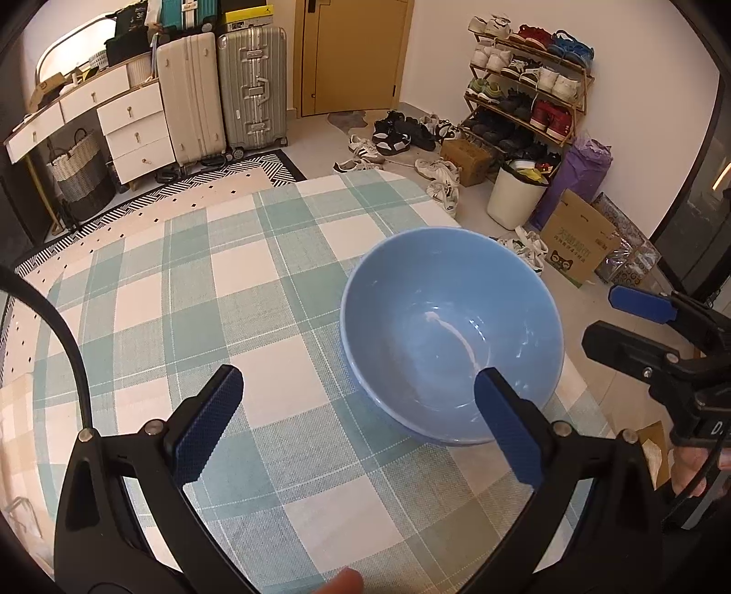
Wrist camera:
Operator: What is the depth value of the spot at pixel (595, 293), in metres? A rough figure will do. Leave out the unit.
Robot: 1.2
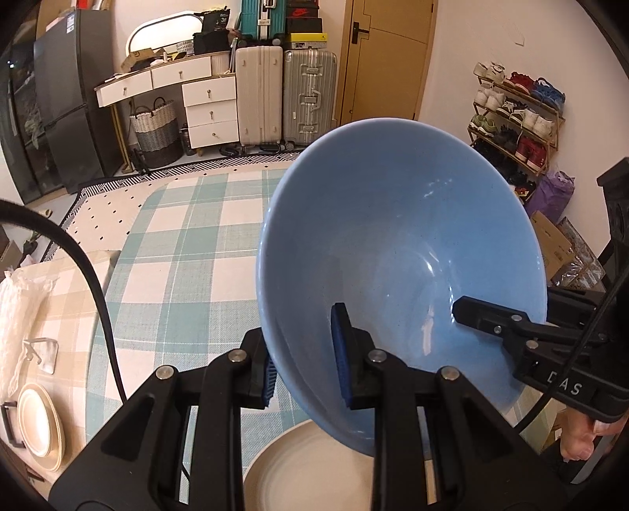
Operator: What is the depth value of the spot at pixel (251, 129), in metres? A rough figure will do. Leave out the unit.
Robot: 1.8
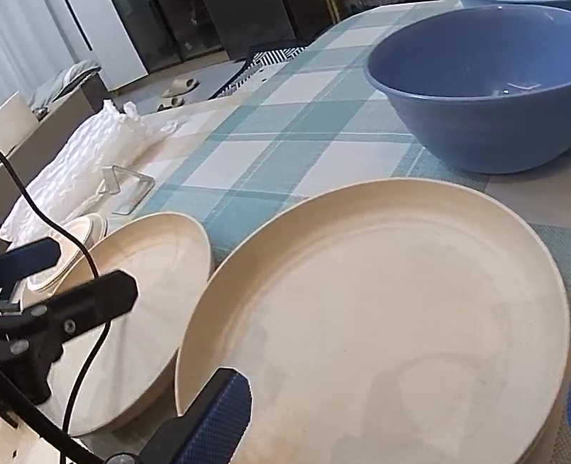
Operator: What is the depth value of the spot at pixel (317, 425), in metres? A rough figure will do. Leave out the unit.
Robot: 0.2
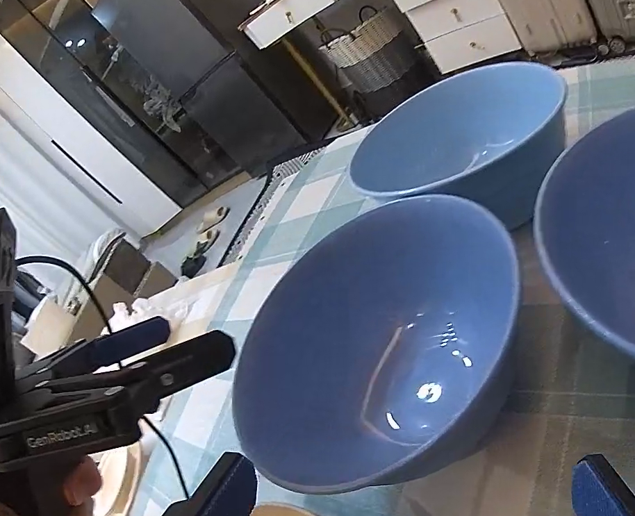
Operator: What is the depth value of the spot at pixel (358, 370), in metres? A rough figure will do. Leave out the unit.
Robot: 0.3
